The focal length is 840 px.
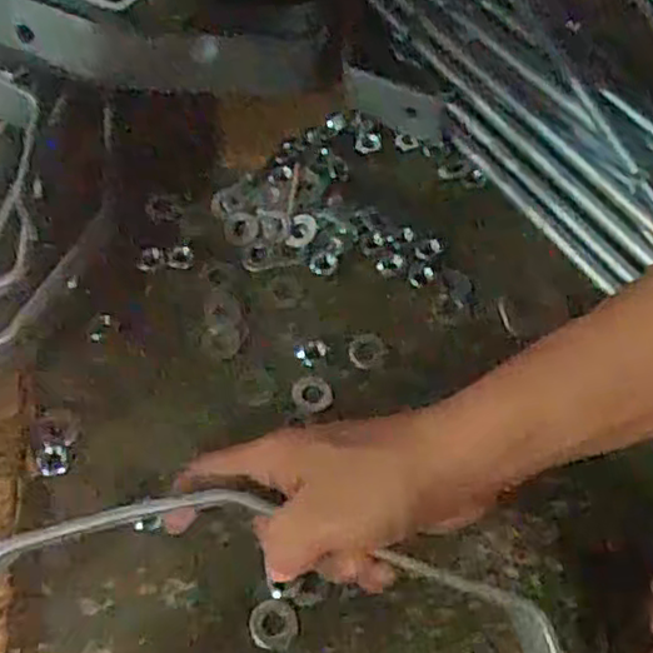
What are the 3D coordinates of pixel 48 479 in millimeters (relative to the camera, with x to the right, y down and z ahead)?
(-163, 89, 492)

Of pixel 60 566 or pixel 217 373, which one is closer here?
pixel 60 566

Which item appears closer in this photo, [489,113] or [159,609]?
[159,609]

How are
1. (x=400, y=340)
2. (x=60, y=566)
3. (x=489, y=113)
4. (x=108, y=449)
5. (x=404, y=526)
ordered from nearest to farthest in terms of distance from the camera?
(x=404, y=526)
(x=60, y=566)
(x=108, y=449)
(x=400, y=340)
(x=489, y=113)

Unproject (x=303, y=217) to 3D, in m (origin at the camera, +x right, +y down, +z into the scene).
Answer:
(-0.016, -0.078, 0.597)

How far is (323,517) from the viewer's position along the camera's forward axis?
15.01 inches

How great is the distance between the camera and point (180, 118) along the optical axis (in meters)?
0.612

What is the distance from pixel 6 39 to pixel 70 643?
1.269 feet

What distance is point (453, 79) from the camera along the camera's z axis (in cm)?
64.8

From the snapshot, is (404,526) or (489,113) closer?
(404,526)

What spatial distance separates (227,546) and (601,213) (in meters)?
0.339

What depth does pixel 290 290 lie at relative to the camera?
0.571 metres

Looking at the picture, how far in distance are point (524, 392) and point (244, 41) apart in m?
0.343

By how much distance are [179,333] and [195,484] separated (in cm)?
14.9

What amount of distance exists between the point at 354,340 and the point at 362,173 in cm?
14.5

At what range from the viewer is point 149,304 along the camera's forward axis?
0.552 metres

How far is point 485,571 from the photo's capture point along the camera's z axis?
0.501 meters

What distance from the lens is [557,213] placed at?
0.596 meters

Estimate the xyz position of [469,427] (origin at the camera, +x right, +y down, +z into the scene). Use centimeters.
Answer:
(6.3, 4.4, 37.9)

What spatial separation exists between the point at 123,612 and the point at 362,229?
0.965ft

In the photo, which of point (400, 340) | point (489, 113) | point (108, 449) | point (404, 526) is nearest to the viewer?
point (404, 526)

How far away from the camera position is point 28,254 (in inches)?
20.22

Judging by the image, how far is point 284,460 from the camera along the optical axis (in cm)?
40.7
